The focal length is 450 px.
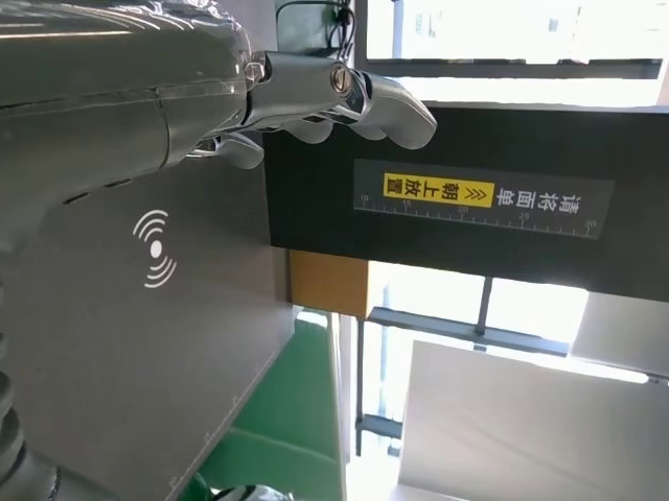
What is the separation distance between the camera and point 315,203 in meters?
0.369

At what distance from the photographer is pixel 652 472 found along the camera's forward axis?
89.32 inches

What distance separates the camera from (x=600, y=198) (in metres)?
0.293

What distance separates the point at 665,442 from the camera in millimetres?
2189

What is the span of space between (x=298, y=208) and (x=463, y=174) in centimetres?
13.5

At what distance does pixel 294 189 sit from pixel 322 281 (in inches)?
5.14

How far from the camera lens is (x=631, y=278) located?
30.4 cm

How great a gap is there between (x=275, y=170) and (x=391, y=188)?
0.323ft

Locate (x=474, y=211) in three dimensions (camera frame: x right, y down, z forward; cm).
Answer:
(9.9, -2.8, 32.5)

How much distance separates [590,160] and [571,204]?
0.098 feet

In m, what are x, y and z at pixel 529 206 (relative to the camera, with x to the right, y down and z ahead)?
(0.132, -0.030, 0.311)

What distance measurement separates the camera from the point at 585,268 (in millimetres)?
313

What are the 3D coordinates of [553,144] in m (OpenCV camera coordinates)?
(0.138, -0.067, 0.291)

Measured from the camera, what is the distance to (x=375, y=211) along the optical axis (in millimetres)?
353

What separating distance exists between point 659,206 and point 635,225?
0.017 metres

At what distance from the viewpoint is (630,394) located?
2164 mm

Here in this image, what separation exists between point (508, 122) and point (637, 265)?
4.96 inches

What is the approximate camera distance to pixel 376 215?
1.160 feet
